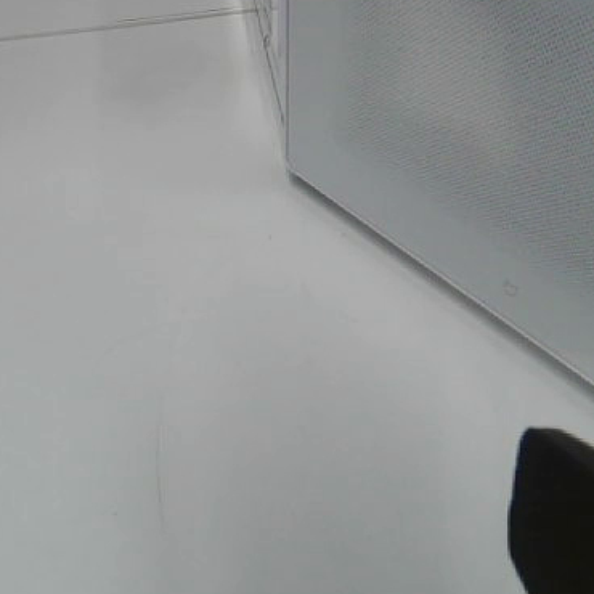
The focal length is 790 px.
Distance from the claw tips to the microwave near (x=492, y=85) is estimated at 30.4 cm.
